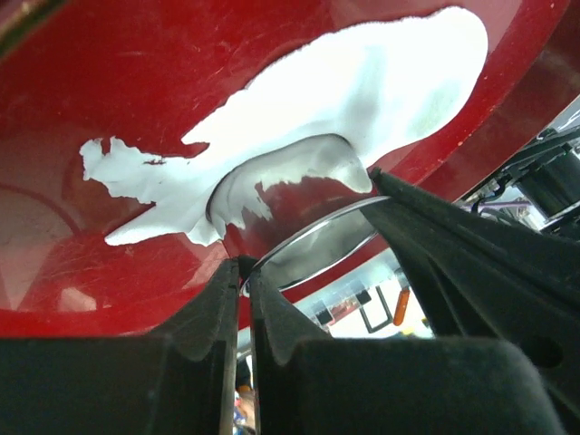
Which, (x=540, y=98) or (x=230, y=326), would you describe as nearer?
(x=230, y=326)

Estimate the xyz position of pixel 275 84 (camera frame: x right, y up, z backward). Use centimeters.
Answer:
(-0.4, 3.6, -10.6)

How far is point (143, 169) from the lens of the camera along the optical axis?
4.17 inches

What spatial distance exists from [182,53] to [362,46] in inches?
2.15

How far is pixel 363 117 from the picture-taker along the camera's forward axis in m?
0.146

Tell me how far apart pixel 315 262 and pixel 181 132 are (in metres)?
0.091

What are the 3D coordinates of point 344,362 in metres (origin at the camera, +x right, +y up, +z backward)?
(0.004, -0.012, -0.033)

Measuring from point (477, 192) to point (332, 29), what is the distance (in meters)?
0.422

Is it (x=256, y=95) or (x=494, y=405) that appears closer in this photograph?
(x=494, y=405)

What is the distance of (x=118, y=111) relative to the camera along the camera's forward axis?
83 mm

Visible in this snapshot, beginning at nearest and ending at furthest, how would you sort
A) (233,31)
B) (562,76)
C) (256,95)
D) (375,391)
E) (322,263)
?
(375,391) < (233,31) < (256,95) < (322,263) < (562,76)

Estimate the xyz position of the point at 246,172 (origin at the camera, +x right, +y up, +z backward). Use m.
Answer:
(-0.015, 0.016, -0.136)

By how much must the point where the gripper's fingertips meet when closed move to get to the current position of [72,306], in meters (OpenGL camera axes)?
(-0.070, -0.017, -0.003)

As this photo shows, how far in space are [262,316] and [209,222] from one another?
0.076 metres

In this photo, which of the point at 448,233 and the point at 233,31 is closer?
the point at 233,31

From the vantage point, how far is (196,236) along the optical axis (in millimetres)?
161

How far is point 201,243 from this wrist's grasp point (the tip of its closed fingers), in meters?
0.031

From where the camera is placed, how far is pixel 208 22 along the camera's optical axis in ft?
0.258

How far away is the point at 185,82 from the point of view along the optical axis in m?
0.087

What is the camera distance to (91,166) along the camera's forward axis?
0.093 metres

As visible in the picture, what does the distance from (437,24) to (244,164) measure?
2.86 inches

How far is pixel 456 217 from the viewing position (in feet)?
0.448

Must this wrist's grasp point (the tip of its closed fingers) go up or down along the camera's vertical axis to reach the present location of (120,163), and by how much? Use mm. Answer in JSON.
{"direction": "up", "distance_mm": 33}

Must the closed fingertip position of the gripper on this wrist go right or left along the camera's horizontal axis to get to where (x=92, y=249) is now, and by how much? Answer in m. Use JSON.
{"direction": "left", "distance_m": 0.048}

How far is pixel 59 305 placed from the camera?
0.473 ft

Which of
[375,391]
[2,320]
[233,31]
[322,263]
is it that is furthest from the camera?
[322,263]

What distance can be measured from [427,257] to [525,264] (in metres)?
0.034
